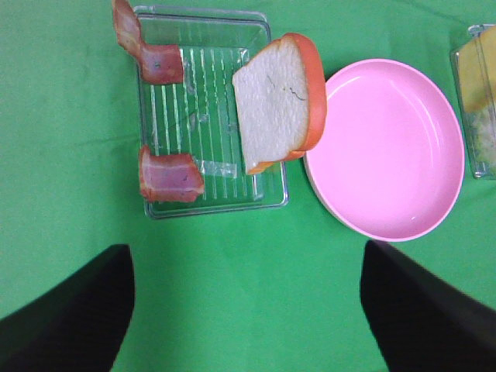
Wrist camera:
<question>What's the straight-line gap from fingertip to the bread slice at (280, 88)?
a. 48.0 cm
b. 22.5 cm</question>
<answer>b</answer>
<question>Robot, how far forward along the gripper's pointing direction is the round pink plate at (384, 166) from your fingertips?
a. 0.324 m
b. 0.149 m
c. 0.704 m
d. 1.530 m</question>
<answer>a</answer>
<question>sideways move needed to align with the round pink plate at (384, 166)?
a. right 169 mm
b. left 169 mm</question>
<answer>a</answer>
